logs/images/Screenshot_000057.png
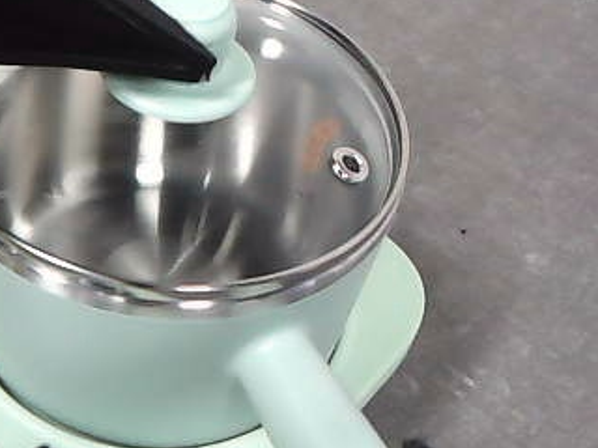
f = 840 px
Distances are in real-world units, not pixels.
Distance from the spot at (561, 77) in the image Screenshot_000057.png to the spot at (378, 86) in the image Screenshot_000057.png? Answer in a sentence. The estimated distance from the spot at (561, 77) in the image Screenshot_000057.png to the spot at (378, 86) in the image Screenshot_000057.png is 33.5 cm.
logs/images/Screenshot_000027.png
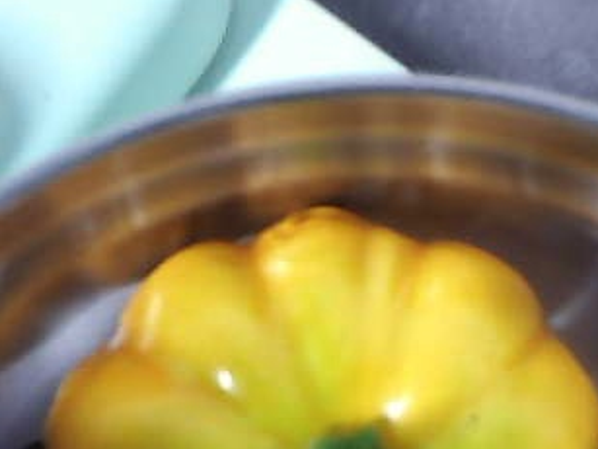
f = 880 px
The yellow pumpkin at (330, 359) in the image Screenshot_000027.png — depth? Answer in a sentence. The range from the camera to the yellow pumpkin at (330, 359) in the image Screenshot_000027.png is 10.6 cm.
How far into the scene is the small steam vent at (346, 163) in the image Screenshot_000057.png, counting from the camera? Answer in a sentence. The picture puts the small steam vent at (346, 163) in the image Screenshot_000057.png at a depth of 27.3 cm.
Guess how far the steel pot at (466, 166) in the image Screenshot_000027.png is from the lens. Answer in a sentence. Along the camera's viewing axis, the steel pot at (466, 166) in the image Screenshot_000027.png is 11.3 cm out.
